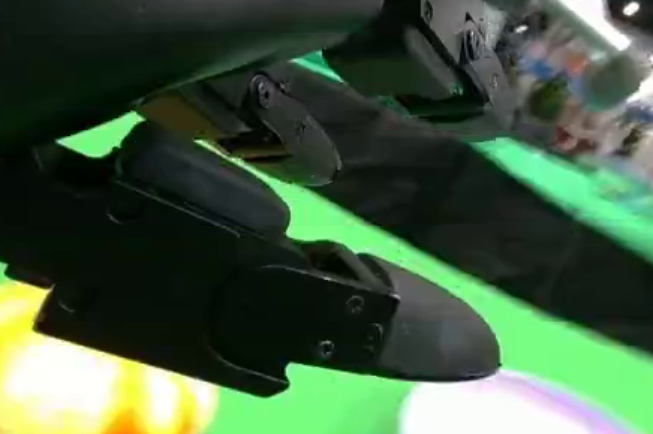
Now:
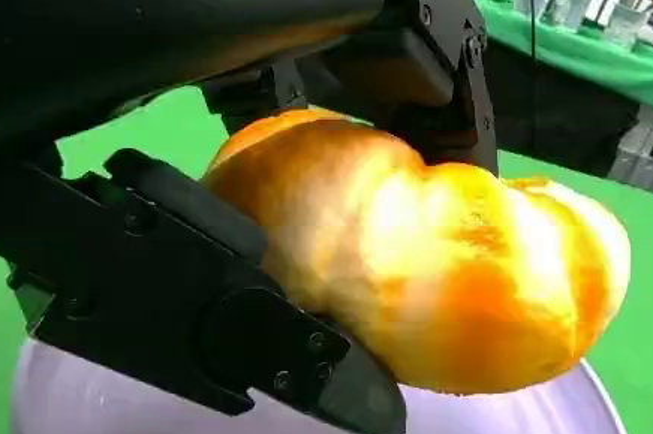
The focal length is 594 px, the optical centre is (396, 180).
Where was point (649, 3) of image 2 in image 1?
out of view
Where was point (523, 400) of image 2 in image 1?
out of view
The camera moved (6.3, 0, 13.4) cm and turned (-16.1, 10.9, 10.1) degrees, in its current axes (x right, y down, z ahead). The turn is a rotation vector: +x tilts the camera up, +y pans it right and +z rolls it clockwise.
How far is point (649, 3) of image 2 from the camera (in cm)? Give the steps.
Same point in image 1: out of view, so can't triangulate
Depth by eye ≈ 98.7 cm
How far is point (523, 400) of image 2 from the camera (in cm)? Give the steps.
Same point in image 1: out of view, so can't triangulate
Depth by eye ≈ 23.6 cm
